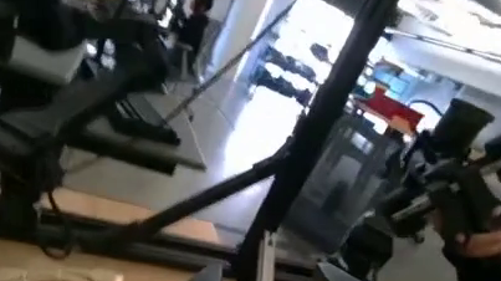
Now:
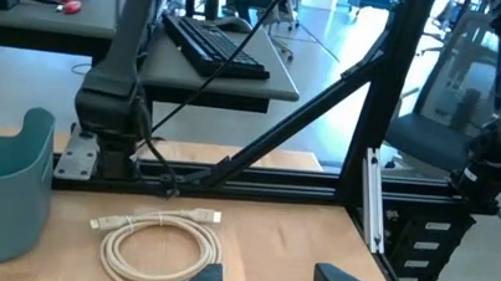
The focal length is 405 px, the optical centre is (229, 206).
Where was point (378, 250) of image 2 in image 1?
out of view
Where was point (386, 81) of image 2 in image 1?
[288, 177]
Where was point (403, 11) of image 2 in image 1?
[310, 124]
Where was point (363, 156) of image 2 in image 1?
[261, 236]
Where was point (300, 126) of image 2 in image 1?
[208, 202]
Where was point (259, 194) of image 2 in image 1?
[161, 260]
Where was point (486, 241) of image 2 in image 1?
out of view
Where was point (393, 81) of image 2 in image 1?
[295, 178]
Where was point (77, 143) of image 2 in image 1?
out of view
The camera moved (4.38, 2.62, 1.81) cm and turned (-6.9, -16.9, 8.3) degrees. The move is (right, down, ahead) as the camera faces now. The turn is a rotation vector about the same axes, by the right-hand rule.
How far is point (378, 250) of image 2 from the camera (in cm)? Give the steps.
In image 1: out of view, so can't triangulate
Depth by eye ~ 56.2 cm
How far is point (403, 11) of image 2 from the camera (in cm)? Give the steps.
In image 1: (310, 124)
Lens distortion: small
Corrected for the turn = (310, 124) rotated by (6.9, 16.9, -8.3) degrees = (432, 37)
Disparity in x = 432 - 403 = 29 px
Pixels from centre = 432 - 229 = 203 px
Depth = (focal length * move right - pixels from centre * move ahead) / disparity = (405 * 4.38 - 203 * 1.81) / 29 = (1773.9 - 367.43) / 29 = 1406.47 / 29 = 48.5 cm
